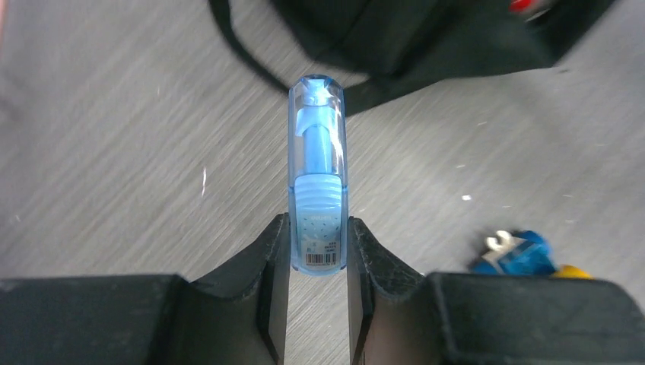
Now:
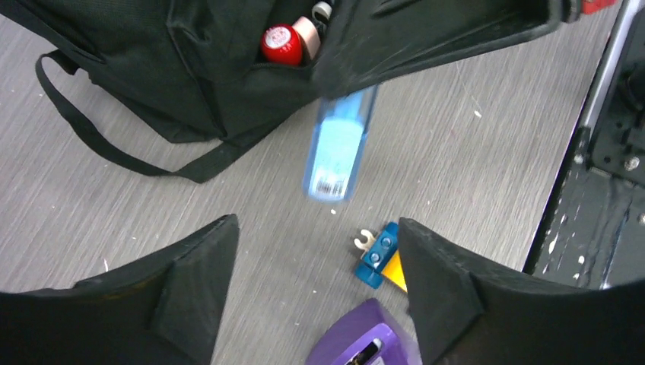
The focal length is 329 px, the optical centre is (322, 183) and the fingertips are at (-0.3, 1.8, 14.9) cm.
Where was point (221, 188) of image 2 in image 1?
[353, 131]
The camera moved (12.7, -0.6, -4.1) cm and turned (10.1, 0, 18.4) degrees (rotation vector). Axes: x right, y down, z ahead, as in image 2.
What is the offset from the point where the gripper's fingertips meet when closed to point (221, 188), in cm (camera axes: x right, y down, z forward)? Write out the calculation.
Same point in image 1: (353, 131)
Lens distortion: small
Corrected for the turn = (353, 131) rotated by (-10.1, 0, -18.4) degrees = (344, 181)
Disparity in x = 344 - 221 = 123 px
Pixels from centre = 344 - 322 = 22 px
Depth = (focal length × move right - pixels from centre × move ahead) / disparity = (329 × 12.7 - 22 × (-4.1)) / 123 = (4178.3 - (-90.2)) / 123 = 4268.5 / 123 = 34.7 cm
Right of the camera = (x - centre x) × depth / focal length = (221 - 322) × 34.7 / 329 = -10.7 cm
Down from the camera = (y - centre y) × depth / focal length = (188 - 183) × 34.7 / 329 = 0.5 cm
From the fingertips = (right, down, depth) - fingertips = (-10.7, 0.5, 34.7) - (-0.3, 1.8, 14.9) = (-10.4, -1.3, 19.8) cm
Between the fingers? no
